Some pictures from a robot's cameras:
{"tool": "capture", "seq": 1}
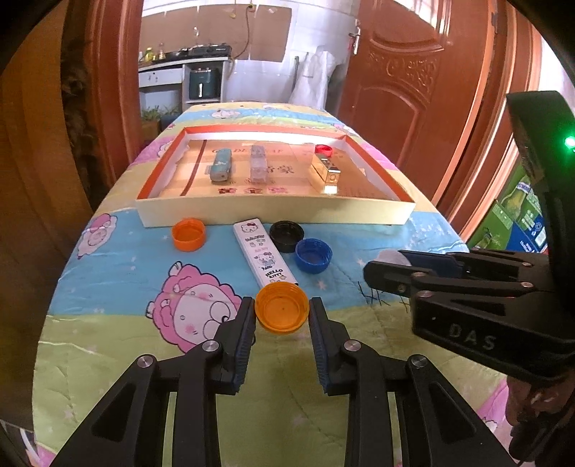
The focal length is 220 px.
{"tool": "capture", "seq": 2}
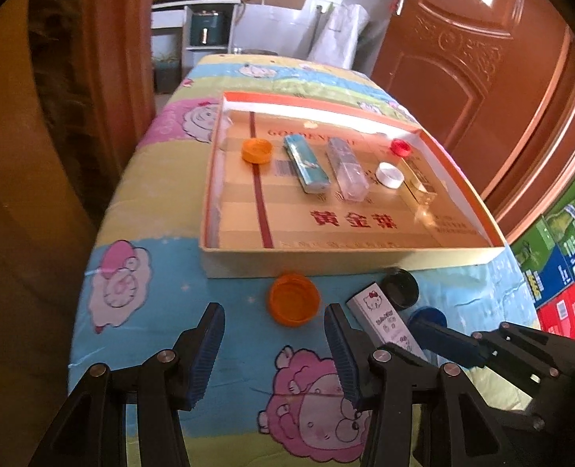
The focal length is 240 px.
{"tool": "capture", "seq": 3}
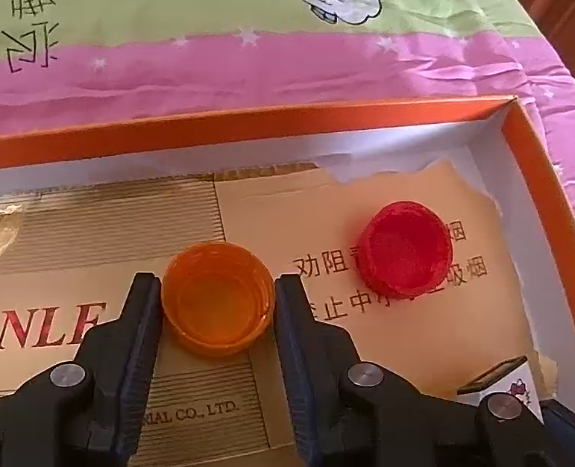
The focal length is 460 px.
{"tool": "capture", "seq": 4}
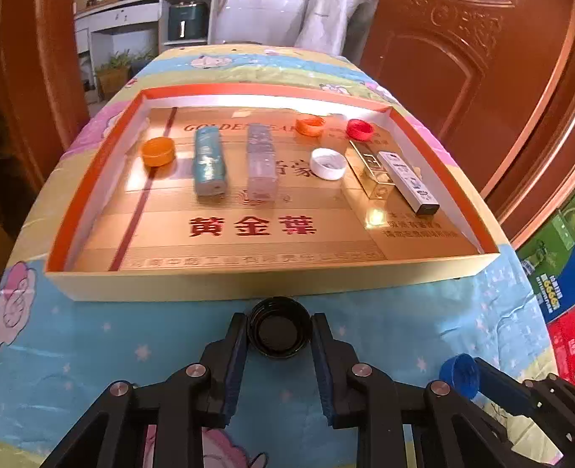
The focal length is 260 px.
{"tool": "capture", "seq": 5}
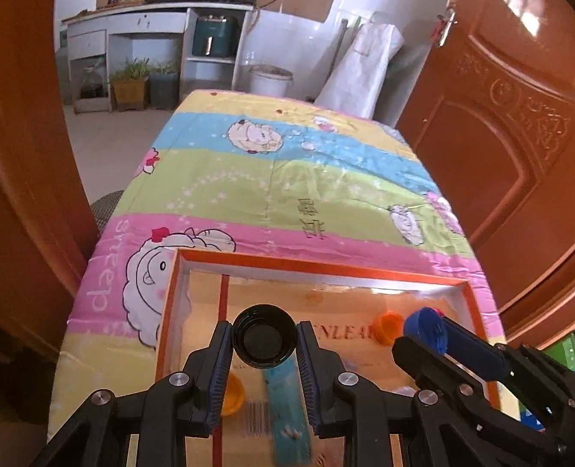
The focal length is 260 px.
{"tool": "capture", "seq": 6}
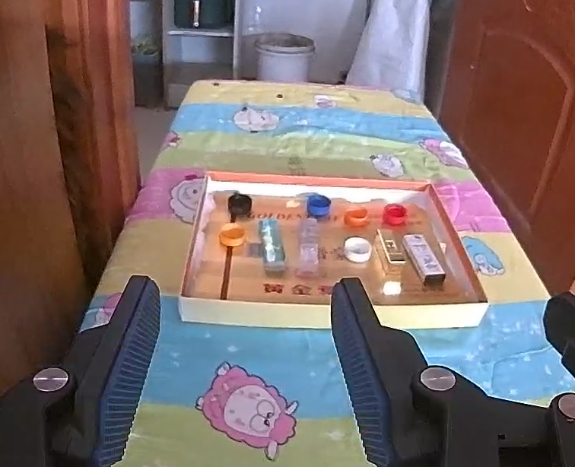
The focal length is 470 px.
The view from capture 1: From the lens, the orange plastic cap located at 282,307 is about 0.121 m away.
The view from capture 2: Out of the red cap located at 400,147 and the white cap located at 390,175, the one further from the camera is the red cap.
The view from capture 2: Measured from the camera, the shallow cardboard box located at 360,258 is 0.147 m away.
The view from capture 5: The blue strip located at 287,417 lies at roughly 0.138 m from the camera.
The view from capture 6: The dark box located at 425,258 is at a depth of 0.507 m.
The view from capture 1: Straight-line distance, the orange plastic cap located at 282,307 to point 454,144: 0.706 m.
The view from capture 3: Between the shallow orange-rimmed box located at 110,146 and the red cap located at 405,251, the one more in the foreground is the shallow orange-rimmed box.
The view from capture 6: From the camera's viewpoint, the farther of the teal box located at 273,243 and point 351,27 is point 351,27.
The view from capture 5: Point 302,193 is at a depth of 0.312 m.
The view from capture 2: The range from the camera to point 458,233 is 0.210 m.
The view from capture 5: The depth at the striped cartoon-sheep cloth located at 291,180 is 0.323 m.
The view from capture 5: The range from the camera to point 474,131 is 0.612 m.
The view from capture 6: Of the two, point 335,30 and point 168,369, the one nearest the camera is point 168,369.
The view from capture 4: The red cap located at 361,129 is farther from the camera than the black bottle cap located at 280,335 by 0.154 m.
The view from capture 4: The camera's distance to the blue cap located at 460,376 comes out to 0.112 m.
